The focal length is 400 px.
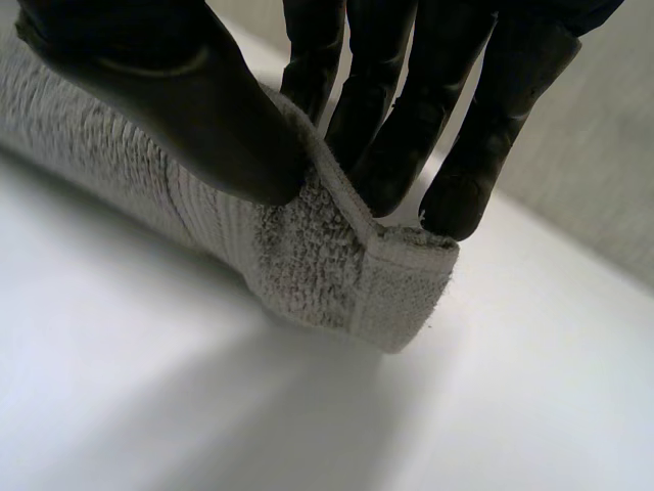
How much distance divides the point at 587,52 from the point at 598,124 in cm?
9.1

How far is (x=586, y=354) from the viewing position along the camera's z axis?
0.989ft

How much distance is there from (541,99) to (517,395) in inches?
17.96

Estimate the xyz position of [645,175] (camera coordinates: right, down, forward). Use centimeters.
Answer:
(40.3, -8.3, 49.9)

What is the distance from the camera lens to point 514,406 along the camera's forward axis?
0.23 metres

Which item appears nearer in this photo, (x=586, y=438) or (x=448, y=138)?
(x=586, y=438)

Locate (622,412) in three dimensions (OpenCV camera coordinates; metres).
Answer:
(0.196, 0.112, 0.261)

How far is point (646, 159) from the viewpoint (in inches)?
19.50

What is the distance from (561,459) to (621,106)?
18.56 inches

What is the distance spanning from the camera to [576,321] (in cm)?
34.1

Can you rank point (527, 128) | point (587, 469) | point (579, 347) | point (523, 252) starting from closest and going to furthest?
point (587, 469) → point (579, 347) → point (523, 252) → point (527, 128)

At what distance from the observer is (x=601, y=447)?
8.97 inches

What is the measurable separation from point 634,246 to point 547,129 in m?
0.19

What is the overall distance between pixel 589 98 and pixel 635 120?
0.192 feet

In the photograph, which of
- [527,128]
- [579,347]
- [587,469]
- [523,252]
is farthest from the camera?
[527,128]

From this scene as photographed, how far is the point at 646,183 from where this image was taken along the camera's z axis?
50.1 centimetres

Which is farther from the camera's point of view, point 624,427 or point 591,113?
point 591,113

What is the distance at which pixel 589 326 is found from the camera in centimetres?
34.3

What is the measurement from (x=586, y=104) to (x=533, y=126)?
0.210ft

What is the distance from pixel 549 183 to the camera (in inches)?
22.19

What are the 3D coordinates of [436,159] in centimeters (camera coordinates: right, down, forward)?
(16.9, -12.4, 60.1)

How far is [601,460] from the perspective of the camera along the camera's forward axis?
0.722ft
